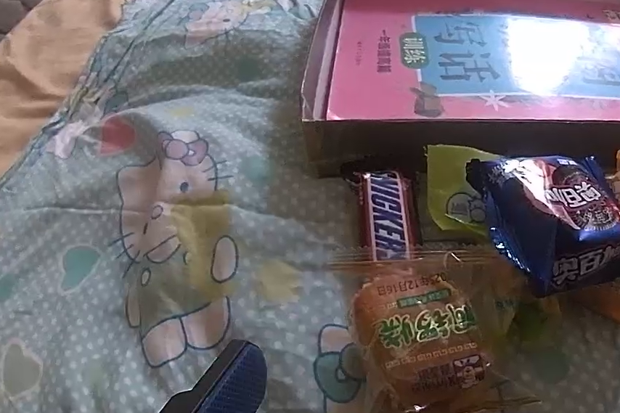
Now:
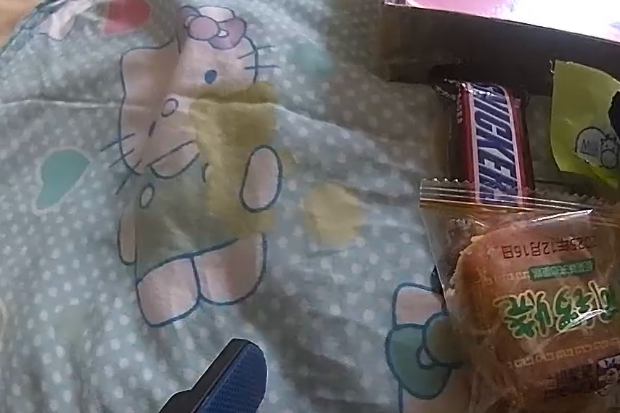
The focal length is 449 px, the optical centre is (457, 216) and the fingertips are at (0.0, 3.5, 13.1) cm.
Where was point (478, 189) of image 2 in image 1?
[374, 251]
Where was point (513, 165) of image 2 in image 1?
[402, 230]
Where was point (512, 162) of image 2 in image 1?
[401, 228]
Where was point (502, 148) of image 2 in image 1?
[393, 219]
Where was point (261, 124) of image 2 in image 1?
[222, 220]
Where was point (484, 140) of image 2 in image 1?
[379, 215]
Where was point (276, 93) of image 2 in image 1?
[232, 197]
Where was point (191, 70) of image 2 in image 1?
[170, 183]
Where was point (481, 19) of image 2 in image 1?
[377, 122]
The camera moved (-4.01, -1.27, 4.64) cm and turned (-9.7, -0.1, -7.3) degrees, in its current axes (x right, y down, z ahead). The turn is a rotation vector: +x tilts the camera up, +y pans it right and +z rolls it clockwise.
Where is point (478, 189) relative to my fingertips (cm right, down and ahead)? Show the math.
In image 1: (374, 251)
Lens distortion: small
Without the rotation = (374, 251) rotated by (9.7, 0.1, 7.3) degrees = (376, 164)
Shift in x = 376 - 478 = -102 px
Pixels from centre = 376 - 457 = -81 px
Depth = (focal length * move right - pixels from centre * move ahead) / shift = (449 * (-4.01) - (-81) * 4.64) / (-102) = (-1800.49 - (-375.84)) / (-102) = -1424.65 / (-102) = 14.0 cm
Right of the camera = (x - centre x) * depth / focal length = (478 - 457) * 14.0 / 449 = 0.7 cm
Down from the camera = (y - centre y) * depth / focal length = (189 - 216) * 14.0 / 449 = -0.8 cm
Offset = (right, down, depth) - fingertips = (0.7, -0.8, 14.0) - (0.0, 3.5, 13.1) = (0.7, -4.3, 0.9) cm
Would the fingertips close on that exact spot? no
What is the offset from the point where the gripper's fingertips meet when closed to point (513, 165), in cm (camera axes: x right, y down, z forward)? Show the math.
In image 1: (402, 230)
Lens distortion: small
Without the rotation = (402, 230) rotated by (9.7, 0.1, 7.3) degrees = (406, 147)
Shift in x = 406 - 513 = -107 px
Pixels from centre = 406 - 457 = -51 px
Depth = (focal length * move right - pixels from centre * move ahead) / shift = (449 * (-4.01) - (-51) * 4.64) / (-107) = (-1800.49 - (-236.64)) / (-107) = -1563.85 / (-107) = 14.6 cm
Right of the camera = (x - centre x) * depth / focal length = (513 - 457) * 14.6 / 449 = 1.8 cm
Down from the camera = (y - centre y) * depth / focal length = (165 - 216) * 14.6 / 449 = -1.7 cm
Offset = (right, down, depth) - fingertips = (1.8, -1.7, 14.6) - (0.0, 3.5, 13.1) = (1.8, -5.2, 1.5) cm
Would the fingertips close on that exact spot? no
